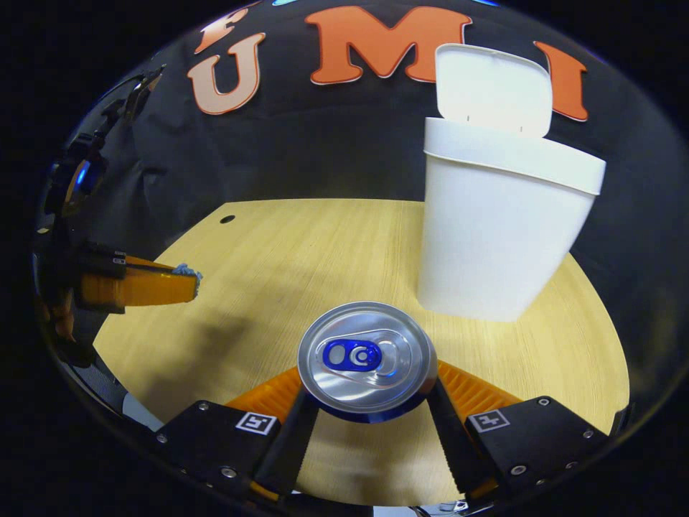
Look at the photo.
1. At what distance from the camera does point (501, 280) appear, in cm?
20.5 cm
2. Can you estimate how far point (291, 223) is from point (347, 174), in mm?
199 mm
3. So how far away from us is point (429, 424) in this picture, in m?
0.158 m
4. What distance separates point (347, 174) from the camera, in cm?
55.0 cm
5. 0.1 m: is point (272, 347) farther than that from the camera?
yes
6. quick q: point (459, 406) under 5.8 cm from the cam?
no
